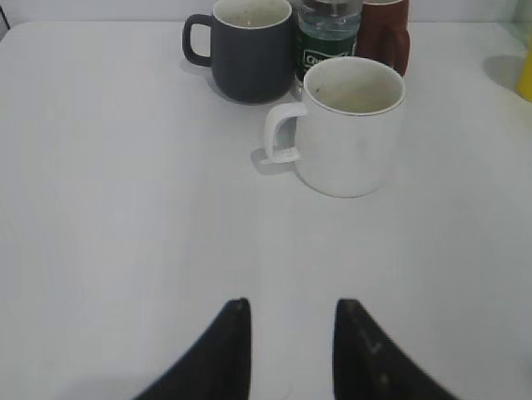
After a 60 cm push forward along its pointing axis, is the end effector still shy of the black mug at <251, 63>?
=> No.
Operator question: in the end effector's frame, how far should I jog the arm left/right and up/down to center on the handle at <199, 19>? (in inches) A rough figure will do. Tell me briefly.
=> Move 3 in left and 3 in up.
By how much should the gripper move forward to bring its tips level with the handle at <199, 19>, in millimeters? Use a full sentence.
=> Projected onto the approach axis, the distance from the fingertips to the handle at <199, 19> comes to 408 mm.
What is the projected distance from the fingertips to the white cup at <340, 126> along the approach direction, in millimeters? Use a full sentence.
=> The remaining forward travel before the fingers are even with the white cup at <340, 126> is 248 mm.
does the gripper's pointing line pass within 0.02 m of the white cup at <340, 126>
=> No.
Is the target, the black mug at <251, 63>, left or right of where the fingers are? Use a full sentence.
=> To line up with the black mug at <251, 63>, the gripper must shift left.
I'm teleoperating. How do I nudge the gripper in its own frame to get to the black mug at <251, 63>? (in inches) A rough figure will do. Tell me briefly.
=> You'd move 1 in left, 2 in up and 14 in forward.
